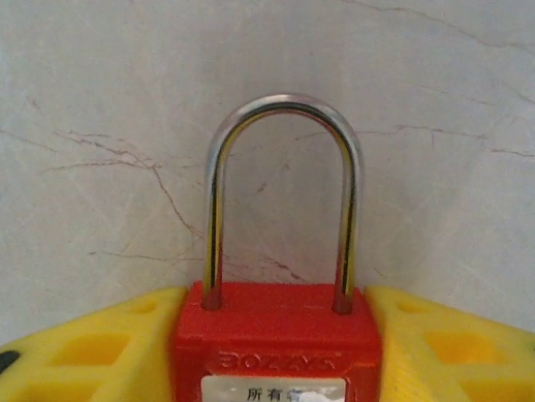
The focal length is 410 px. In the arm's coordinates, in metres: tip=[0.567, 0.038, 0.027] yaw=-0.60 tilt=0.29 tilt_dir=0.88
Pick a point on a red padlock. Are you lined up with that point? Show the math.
Red padlock: pixel (272, 344)
Spot straight below the gripper: (275, 308)
Error right in the picture ≈ -0.001 m
Error up in the picture ≈ 0.005 m, after correcting for the viewing angle (in raw pixels, the point is below the landing spot)
Picture right, in the arm's axes = (cos(yaw), sin(yaw)) = (cos(-0.60), sin(-0.60)) = (0.825, -0.565)
Picture up, in the arm's axes = (-sin(yaw), cos(yaw)) = (0.565, 0.825)
Move = error right × picture right + error up × picture up = -0.001 × (0.825, -0.565) + 0.005 × (0.565, 0.825) = (0.002, 0.005) m
Target = tip + move = (0.567, 0.038) + (0.002, 0.005) = (0.569, 0.043) m
Distance to move = √(0.002² + 0.005²) = 0.005 m
Lined up (within 0.02 m)? 0.005 < 0.02, so yes
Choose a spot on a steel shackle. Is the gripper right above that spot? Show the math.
Steel shackle: pixel (306, 106)
Spot straight below the gripper: (275, 308)
Error right in the picture ≈ 0.006 m
Error up in the picture ≈ 0.046 m
Picture right, in the arm's axes = (cos(yaw), sin(yaw)) = (cos(-0.60), sin(-0.60)) = (0.825, -0.565)
Picture up, in the arm's axes = (-sin(yaw), cos(yaw)) = (0.565, 0.825)
Move = error right × picture right + error up × picture up = 0.006 × (0.825, -0.565) + 0.046 × (0.565, 0.825) = (0.031, 0.035) m
Target = tip + move = (0.567, 0.038) + (0.031, 0.035) = (0.598, 0.073) m
Distance to move = √(0.031² + 0.035²) = 0.047 m
Lined up (within 0.02 m)? 0.047 ≥ 0.02, so no
